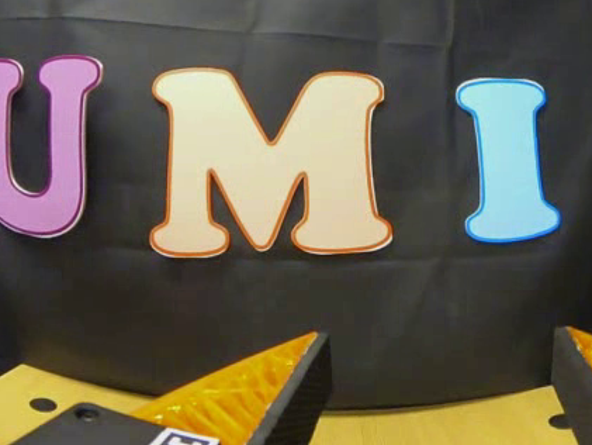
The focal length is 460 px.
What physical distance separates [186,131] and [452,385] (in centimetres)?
61.1

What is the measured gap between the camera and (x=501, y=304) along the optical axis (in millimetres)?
667

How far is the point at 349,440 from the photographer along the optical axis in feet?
2.057

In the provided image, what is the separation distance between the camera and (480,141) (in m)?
0.638

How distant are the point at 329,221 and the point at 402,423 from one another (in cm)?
39.3

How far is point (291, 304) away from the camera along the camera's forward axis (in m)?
0.661

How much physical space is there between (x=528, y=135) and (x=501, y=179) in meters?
0.097

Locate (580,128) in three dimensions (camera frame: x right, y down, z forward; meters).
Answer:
(0.481, -0.171, 0.637)

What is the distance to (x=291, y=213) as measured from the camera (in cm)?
64.5

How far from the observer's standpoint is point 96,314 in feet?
2.173

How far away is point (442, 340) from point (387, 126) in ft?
1.286

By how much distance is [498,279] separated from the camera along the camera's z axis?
661 mm

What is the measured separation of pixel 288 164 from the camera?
636 millimetres

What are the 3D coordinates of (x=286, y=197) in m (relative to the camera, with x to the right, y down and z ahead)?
(-0.014, -0.039, 0.641)

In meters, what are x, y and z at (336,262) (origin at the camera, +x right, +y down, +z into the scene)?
(0.057, 0.066, 0.653)

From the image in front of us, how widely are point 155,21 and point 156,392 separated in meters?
0.655

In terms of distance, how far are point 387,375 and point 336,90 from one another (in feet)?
1.667

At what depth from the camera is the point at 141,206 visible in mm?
637
